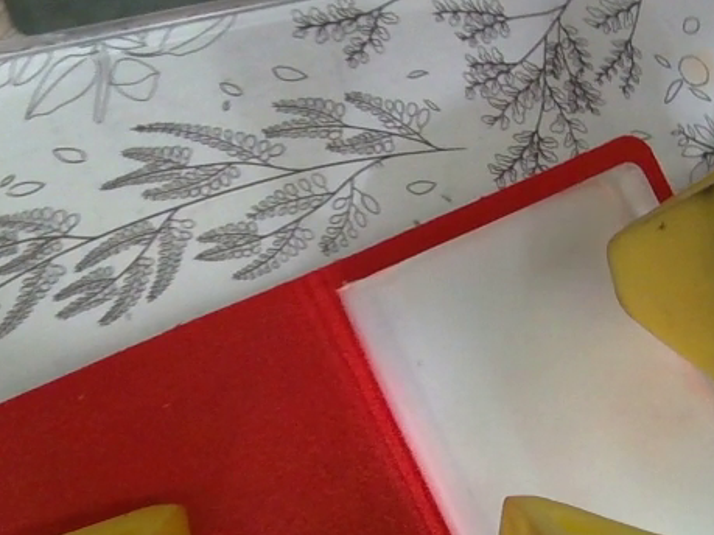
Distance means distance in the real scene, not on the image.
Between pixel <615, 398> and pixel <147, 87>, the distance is 0.115 metres.
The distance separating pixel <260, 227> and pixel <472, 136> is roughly 0.053 metres.
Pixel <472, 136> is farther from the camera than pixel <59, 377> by 0.037 metres.
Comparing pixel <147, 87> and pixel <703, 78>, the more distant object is pixel <703, 78>.
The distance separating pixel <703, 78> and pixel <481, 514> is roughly 0.127 metres.
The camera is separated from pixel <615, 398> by 0.126 metres.
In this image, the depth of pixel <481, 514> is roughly 0.113 metres.
